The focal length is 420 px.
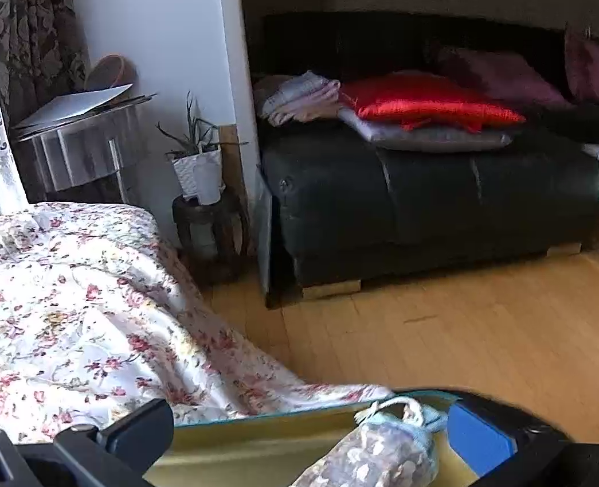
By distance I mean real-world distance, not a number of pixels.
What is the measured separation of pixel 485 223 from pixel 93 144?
96.9 centimetres

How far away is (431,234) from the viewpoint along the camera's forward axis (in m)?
1.034

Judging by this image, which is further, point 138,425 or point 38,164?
point 38,164

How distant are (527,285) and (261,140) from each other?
87.0cm

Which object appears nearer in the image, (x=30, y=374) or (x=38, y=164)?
(x=30, y=374)

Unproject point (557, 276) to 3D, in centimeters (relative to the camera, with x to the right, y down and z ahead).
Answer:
(75.4, 7.7, 109.0)

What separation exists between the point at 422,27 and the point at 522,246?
1570 millimetres

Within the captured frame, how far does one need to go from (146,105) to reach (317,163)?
1.742ft

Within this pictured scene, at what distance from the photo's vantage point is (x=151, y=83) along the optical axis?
1109 millimetres

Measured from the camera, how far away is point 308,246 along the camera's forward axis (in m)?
1.003

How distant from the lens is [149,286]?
1.615ft

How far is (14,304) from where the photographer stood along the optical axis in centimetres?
45.9

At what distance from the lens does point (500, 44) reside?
2.180 meters

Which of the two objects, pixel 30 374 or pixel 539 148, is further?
pixel 539 148

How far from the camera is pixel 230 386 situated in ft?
1.286

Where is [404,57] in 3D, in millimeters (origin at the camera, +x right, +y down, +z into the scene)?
(552, -1023, 2126)

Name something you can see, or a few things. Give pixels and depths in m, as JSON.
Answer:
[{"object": "wooden floor", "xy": [504, 357], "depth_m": 0.833}, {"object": "patterned pouch", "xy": [372, 471], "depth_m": 0.210}, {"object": "gold-lined tin", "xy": [234, 451], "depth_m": 0.262}, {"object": "black sofa", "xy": [418, 190], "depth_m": 0.975}]

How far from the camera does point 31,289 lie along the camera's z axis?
0.480 metres
